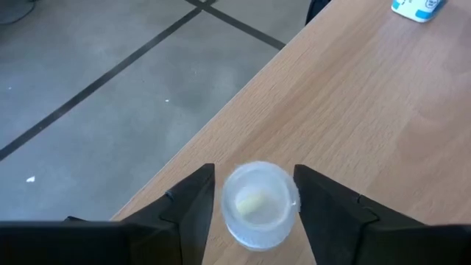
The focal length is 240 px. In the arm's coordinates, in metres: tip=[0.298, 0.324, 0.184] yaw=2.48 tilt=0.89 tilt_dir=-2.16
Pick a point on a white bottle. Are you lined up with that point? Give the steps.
White bottle: at (419, 10)
Going straight down, the gripper lands at: (259, 176)
Error right in the picture ≈ 0.153 m
Error up in the picture ≈ 0.167 m
Picture right, in the arm's axes = (cos(yaw), sin(yaw)) = (cos(2.48), sin(2.48)) = (-0.789, 0.614)
Picture up, in the arm's axes = (-sin(yaw), cos(yaw)) = (-0.614, -0.789)
Move = error right * picture right + error up * picture up = 0.153 * (-0.789, 0.614) + 0.167 * (-0.614, -0.789) = (-0.223, -0.038) m
New position = tip + move = (0.298, 0.324) + (-0.223, -0.038) = (0.075, 0.286) m
Length of the move = sqrt((-0.223)^2 + (-0.038)^2) = 0.226 m
Lined up (within 0.02 m)? 0.226 >= 0.02, so no
